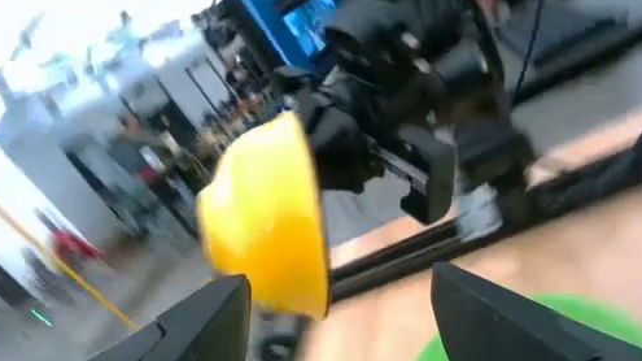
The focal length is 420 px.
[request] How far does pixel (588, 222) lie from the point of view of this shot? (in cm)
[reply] 52.3
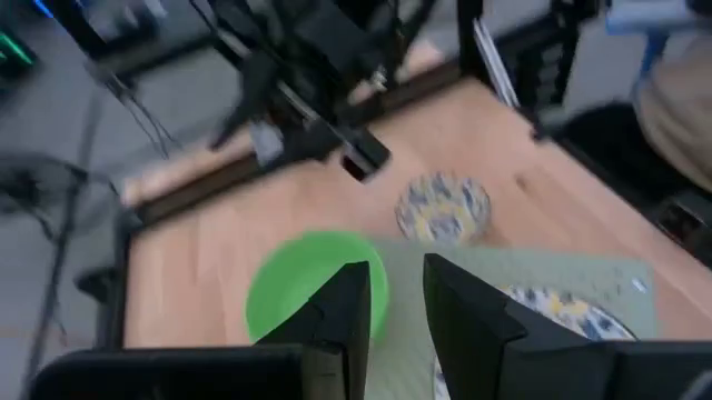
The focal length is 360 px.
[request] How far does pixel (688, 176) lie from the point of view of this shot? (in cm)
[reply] 48.9
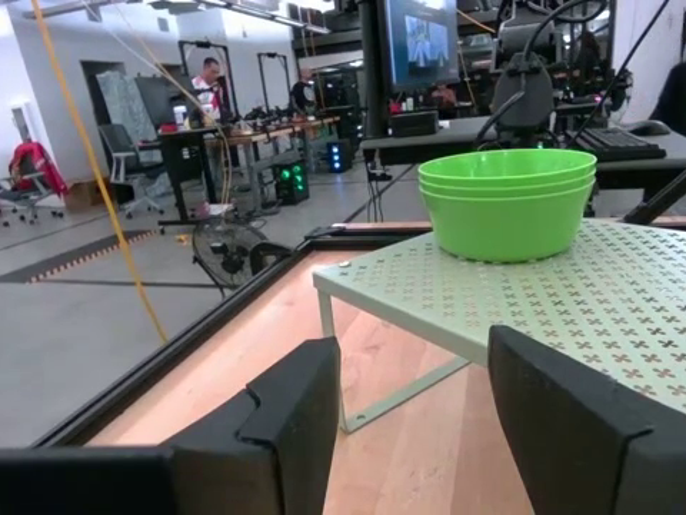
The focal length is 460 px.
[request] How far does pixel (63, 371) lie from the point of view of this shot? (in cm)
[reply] 216.5
